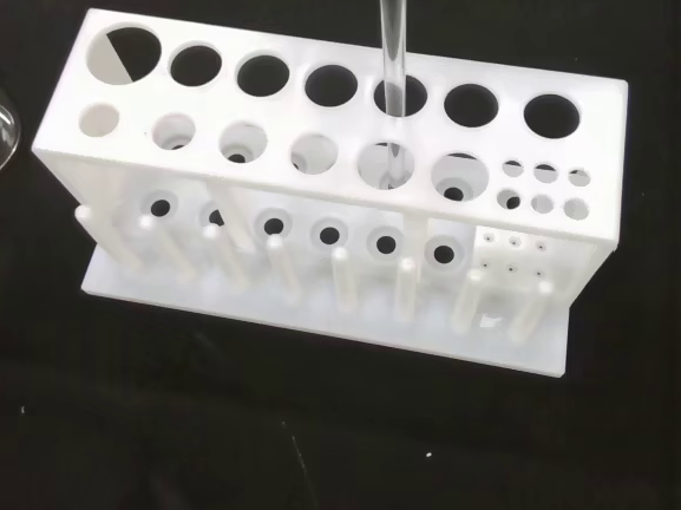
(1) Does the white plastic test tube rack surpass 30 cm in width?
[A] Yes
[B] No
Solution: [B]
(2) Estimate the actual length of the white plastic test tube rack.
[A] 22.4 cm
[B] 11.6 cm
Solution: [A]
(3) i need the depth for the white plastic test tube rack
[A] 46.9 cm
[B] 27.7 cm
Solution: [B]
